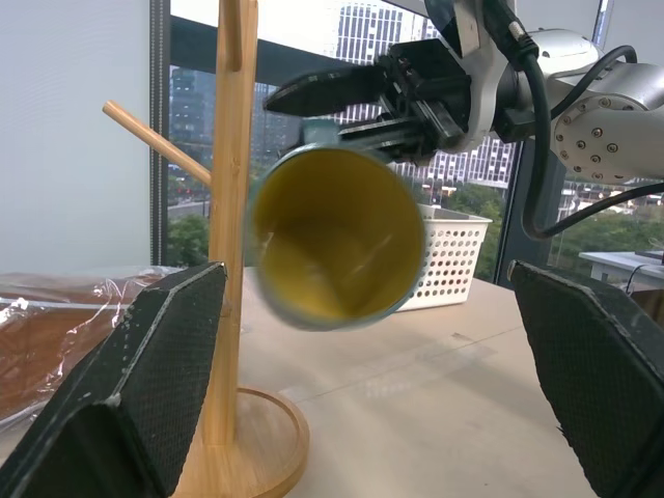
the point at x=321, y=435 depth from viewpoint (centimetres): 31.3
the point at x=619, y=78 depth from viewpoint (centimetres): 23.3
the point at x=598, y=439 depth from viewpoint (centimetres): 6.9
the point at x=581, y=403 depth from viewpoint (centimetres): 7.2
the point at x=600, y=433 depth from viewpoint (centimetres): 6.8
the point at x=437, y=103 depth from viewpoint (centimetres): 22.7
